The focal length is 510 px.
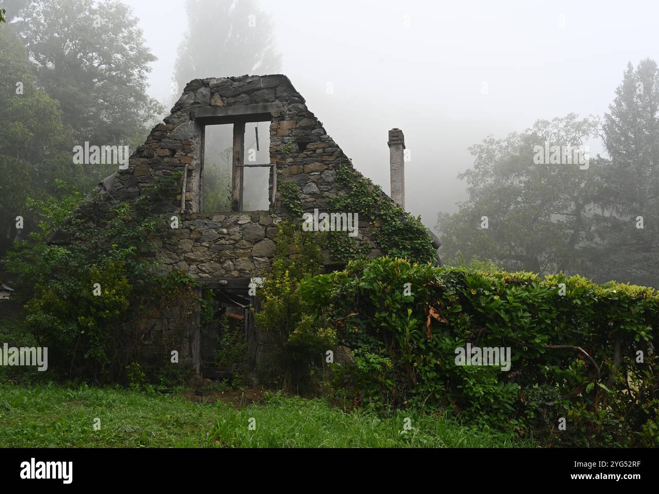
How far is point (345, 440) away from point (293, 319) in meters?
4.52

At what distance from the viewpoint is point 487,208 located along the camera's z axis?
29314 mm

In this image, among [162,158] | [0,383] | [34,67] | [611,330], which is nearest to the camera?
[611,330]

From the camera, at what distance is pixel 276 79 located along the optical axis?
9744mm

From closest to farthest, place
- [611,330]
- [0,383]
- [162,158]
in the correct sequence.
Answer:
1. [611,330]
2. [0,383]
3. [162,158]

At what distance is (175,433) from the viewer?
4.75 metres

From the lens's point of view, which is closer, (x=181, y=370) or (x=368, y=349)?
(x=368, y=349)

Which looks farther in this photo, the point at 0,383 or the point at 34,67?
the point at 34,67

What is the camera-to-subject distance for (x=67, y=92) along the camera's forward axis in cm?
2317

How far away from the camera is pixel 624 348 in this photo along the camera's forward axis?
4.80 metres

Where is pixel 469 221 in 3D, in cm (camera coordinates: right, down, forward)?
(811, -146, 2991)

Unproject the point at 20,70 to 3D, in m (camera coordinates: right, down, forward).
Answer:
(-12.53, -7.18, 20.89)

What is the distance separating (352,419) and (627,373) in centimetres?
266

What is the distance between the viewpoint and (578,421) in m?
4.63

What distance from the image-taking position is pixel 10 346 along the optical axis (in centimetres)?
1140

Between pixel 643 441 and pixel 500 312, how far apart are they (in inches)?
64.5

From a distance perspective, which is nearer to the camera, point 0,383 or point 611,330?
point 611,330

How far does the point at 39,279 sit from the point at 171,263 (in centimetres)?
267

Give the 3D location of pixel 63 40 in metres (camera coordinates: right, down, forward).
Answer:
(-12.89, -10.02, 24.99)

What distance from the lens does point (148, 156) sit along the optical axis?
982cm

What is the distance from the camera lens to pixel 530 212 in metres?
28.2

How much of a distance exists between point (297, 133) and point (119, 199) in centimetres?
360

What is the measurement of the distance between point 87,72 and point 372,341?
25.0 meters
